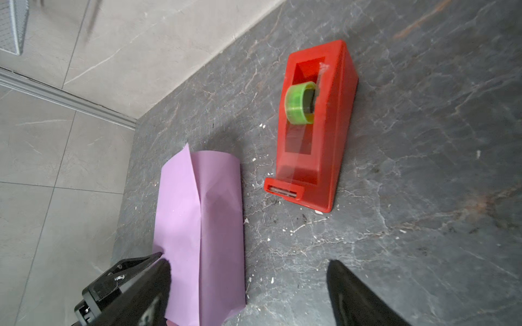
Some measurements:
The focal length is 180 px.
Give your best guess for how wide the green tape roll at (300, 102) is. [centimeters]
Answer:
2.8 centimeters
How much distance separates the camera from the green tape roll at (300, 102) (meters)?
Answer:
0.170 meters
